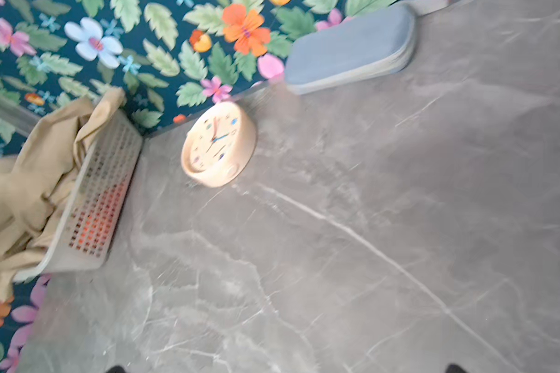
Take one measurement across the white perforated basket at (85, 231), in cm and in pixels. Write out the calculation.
True size: about 29.6 cm
Edge pixels: (57, 272), (138, 133)
Size in pixels = sqrt((138 - 57)^2 + (272 - 133)^2) = 161 px
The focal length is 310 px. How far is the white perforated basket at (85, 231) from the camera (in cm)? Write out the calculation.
Depth = focal length * true size / size in pixels = 310 * 29.6 / 161 = 57.0 cm
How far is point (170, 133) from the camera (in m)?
0.630
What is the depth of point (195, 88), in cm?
58.5
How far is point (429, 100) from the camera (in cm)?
33.4
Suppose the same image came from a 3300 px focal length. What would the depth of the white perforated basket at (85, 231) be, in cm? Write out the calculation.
Depth = focal length * true size / size in pixels = 3300 * 29.6 / 161 = 606.7 cm
